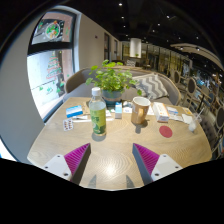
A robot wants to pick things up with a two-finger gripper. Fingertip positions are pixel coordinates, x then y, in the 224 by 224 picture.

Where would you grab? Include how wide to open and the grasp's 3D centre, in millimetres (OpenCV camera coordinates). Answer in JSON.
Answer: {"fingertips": [[112, 112], [124, 112]], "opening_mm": 70, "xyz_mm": [34, 4, 526]}

